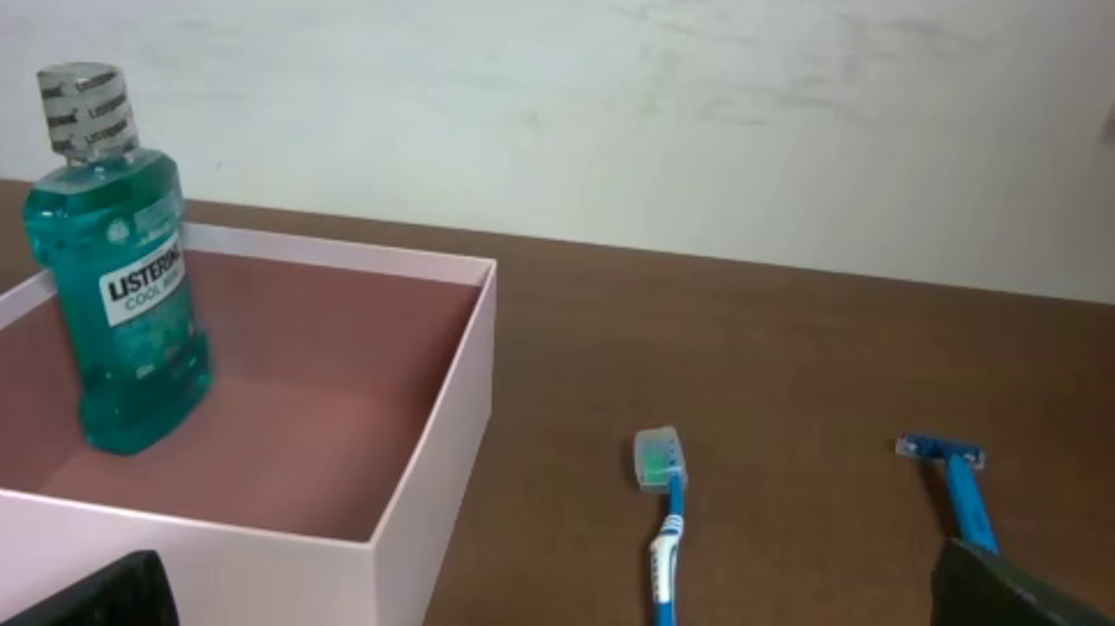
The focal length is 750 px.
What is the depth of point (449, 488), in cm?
31.0
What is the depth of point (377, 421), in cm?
39.9
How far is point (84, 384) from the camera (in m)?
0.34
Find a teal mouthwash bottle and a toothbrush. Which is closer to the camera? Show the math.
Teal mouthwash bottle: at (105, 206), depth ≈ 30.6 cm
Toothbrush: at (659, 444), depth ≈ 37.4 cm
Depths: 30.6 < 37.4
Closer: teal mouthwash bottle
